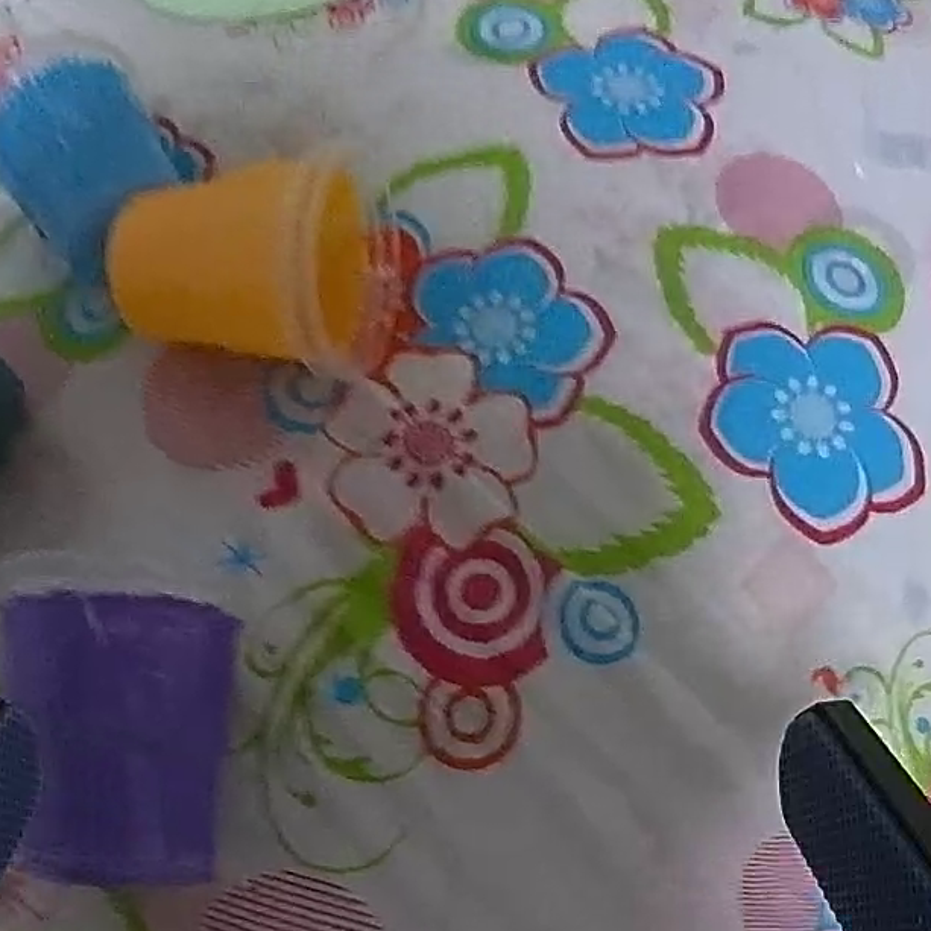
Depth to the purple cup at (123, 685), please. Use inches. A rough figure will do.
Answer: Its depth is about 9 inches.
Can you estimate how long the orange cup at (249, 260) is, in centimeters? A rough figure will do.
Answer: close to 10 centimeters
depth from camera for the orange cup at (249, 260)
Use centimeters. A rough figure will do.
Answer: Approximately 28 centimeters.
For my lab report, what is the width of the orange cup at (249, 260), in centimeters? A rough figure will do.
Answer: I'd estimate 6 centimeters.
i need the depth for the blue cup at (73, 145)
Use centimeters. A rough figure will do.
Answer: Depth: 32 centimeters.
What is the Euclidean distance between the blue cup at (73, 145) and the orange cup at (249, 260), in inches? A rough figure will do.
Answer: Estimated: 4 inches.
